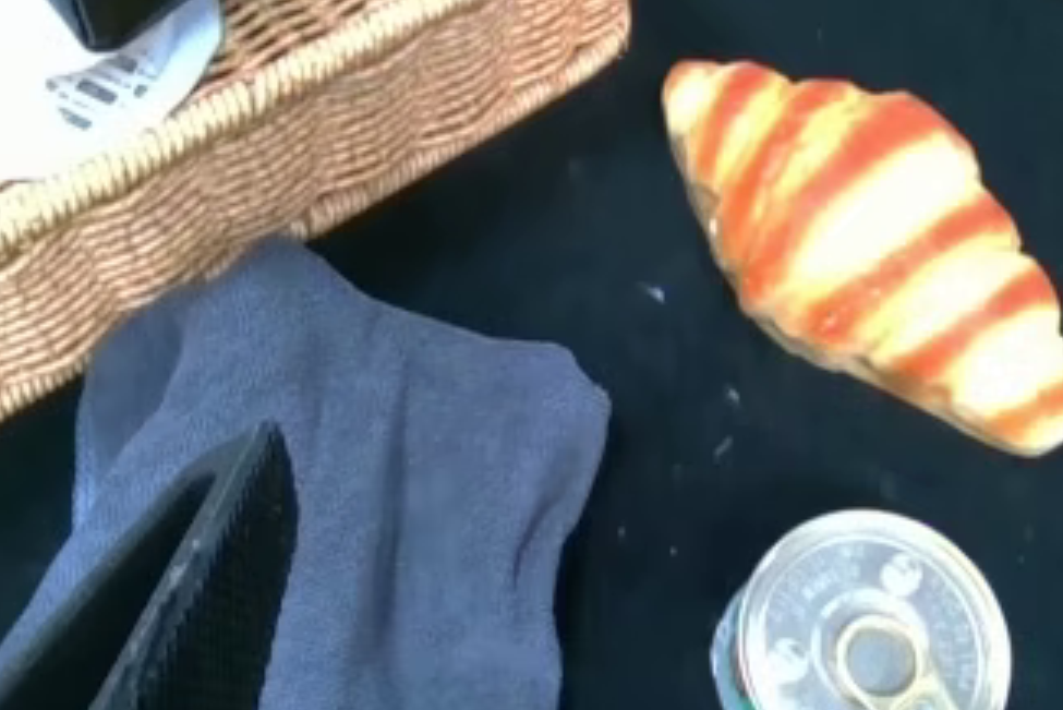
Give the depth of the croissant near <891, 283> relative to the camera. 28.2 centimeters.
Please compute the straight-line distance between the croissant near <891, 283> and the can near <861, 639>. Around 9.8 centimeters.
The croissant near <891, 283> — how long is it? It comes to about 12.4 centimeters.
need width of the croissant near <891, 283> Best guess: 7.2 centimeters.
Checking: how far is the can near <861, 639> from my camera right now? It's roughly 24.8 centimeters from the lens.
